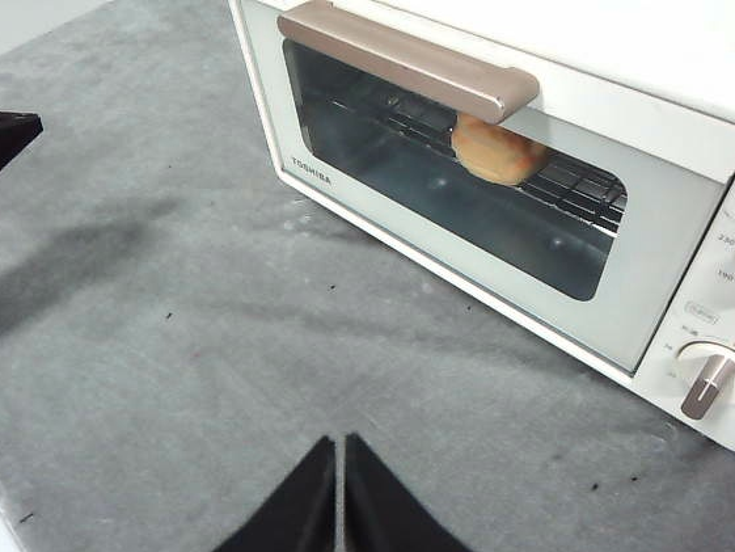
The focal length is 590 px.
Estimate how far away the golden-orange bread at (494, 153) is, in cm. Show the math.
True size ≈ 5.1 cm
Endpoints: (453, 137), (537, 170)
Size in the image = √((537 − 453)² + (170 − 137)²) = 90 px
Depth = focal length × true size / size in the image = 590 × 5.1 / 90 = 33.4 cm
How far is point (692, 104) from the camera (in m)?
0.206
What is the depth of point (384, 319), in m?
0.413
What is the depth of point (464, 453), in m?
0.348
